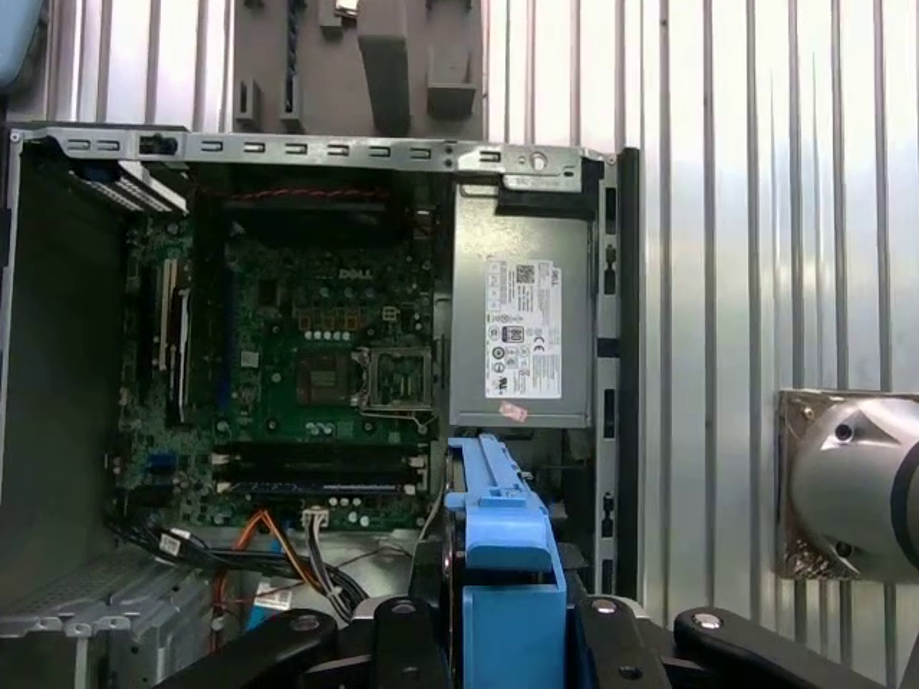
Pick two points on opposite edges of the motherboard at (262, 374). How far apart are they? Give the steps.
Real span: about 24.4 cm
Edge pixels: (123, 365), (433, 386)
Span in the image = sqrt((433 - 123)^2 + (386 - 365)^2) = 311 px
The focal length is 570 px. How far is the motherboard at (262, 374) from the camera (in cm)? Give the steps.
Depth = focal length * real span / span in the image = 570 * 24.4 / 311 = 44.7 cm
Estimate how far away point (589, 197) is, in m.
0.316
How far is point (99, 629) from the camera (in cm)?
29.9
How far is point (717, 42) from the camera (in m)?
0.505
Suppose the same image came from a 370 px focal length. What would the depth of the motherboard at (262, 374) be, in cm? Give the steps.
Depth = focal length * real span / span in the image = 370 * 24.4 / 311 = 29.0 cm
